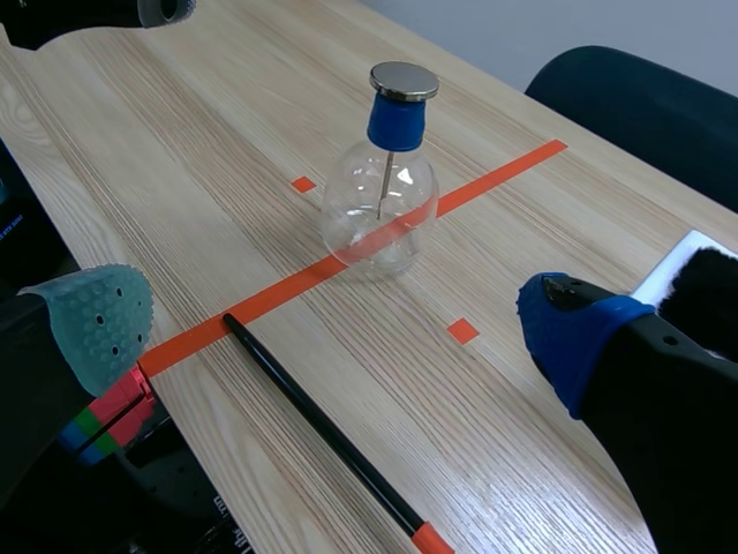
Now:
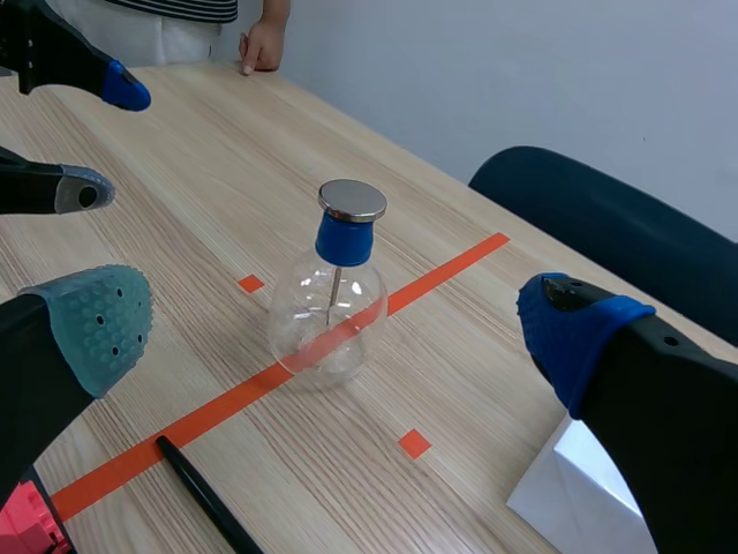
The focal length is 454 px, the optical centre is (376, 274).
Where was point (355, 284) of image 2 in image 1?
[407, 171]
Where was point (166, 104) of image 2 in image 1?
[215, 17]
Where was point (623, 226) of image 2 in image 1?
[694, 130]
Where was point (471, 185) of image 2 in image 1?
[527, 92]
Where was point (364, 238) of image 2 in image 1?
[416, 120]
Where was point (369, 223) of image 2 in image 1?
[421, 103]
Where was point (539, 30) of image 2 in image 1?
out of view
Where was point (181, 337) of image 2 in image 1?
[241, 232]
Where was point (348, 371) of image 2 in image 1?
[399, 263]
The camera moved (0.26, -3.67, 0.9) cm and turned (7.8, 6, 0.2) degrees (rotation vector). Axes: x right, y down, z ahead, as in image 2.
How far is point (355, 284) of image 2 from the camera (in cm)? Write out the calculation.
Same point in image 1: (407, 171)
Lens distortion: small
With the camera's turn undone = (407, 171) rotated by (-7.8, -6, -0.2) degrees = (359, 235)
Disparity in y = 235 − 284 = -49 px
Pixels from centre = 235 − 274 = -39 px
Depth = (focal length × move down − pixels from centre × move ahead) ÷ disparity = (454 × (-3.67) − (-39) × 0.9) ÷ (-49) = (-1666.18 − (-35.1)) ÷ (-49) = -1631.08 ÷ (-49) = 33.3 cm
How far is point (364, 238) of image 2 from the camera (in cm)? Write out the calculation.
Same point in image 1: (416, 120)
Lens distortion: small
With the camera's turn undone = (416, 120) rotated by (-7.8, -6, -0.2) degrees = (367, 187)
Disparity in y = 187 − 238 = -51 px
Pixels from centre = 187 − 274 = -87 px
Depth = (focal length × move down − pixels from centre × move ahead) ÷ disparity = (454 × (-3.67) − (-87) × 0.9) ÷ (-51) = (-1666.18 − (-78.3)) ÷ (-51) = -1587.88 ÷ (-51) = 31.1 cm
